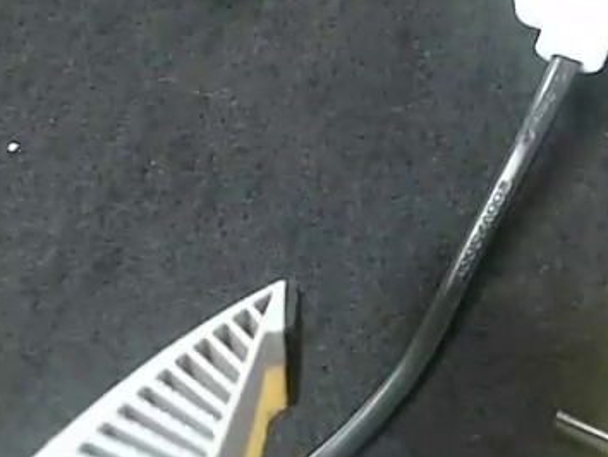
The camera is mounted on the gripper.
[request] I want to know how far the spot at 522,18 is from the camera. Tell me briefly.
[reply] Somewhere near 142 mm.
[request] How far does the spot at 397,110 lie from the point of view of this shot? Tell me briefly.
[reply] Estimated at 155 mm.
[request] What's the z-distance of the spot at 522,31 from the camera? Tell me briefly.
[reply] 150 mm.
